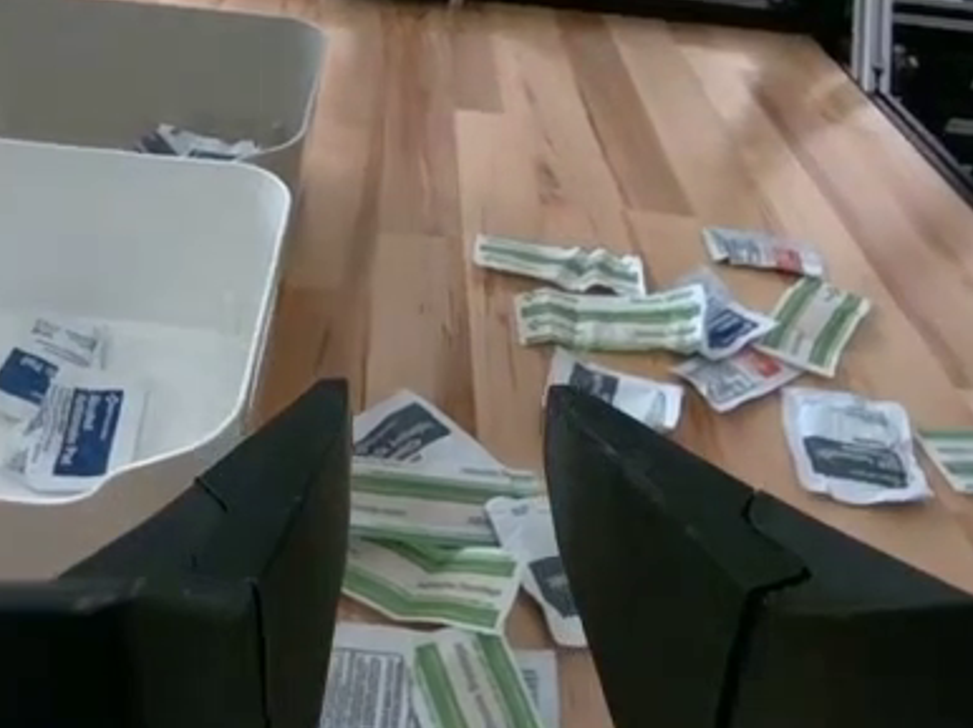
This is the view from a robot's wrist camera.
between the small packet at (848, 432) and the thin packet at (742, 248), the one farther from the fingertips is the thin packet.
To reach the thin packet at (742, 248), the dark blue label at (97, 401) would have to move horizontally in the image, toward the right.
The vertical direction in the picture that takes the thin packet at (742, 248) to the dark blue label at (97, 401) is down.
